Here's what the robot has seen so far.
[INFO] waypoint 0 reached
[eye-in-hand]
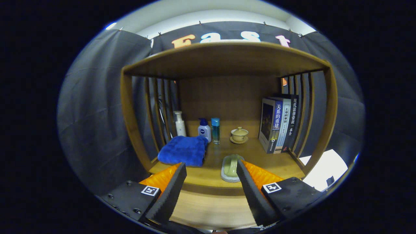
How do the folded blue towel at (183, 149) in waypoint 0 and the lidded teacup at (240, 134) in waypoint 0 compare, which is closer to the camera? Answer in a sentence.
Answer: The nearer one is the folded blue towel.
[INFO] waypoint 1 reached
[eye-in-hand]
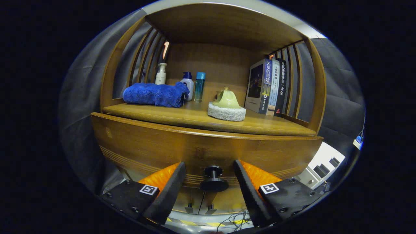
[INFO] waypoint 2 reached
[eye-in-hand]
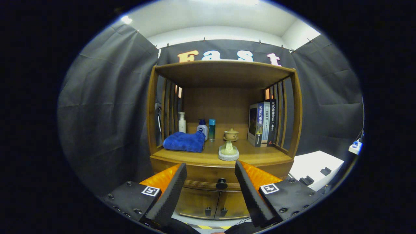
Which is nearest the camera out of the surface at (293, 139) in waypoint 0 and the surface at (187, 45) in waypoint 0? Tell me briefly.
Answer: The surface at (187, 45) in waypoint 0.
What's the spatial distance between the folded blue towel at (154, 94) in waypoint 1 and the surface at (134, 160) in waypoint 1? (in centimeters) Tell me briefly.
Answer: Somewhere around 17.5 cm.
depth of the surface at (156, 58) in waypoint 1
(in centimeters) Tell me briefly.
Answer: Around 33.9 cm.
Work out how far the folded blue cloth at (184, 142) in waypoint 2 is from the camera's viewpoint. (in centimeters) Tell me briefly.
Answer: About 42.2 cm from the camera.
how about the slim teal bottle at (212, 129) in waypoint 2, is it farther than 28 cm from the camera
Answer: yep
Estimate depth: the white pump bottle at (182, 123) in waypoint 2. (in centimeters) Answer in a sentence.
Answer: The white pump bottle at (182, 123) in waypoint 2 sits about 61.9 cm away.
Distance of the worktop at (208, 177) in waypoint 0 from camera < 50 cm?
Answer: yep
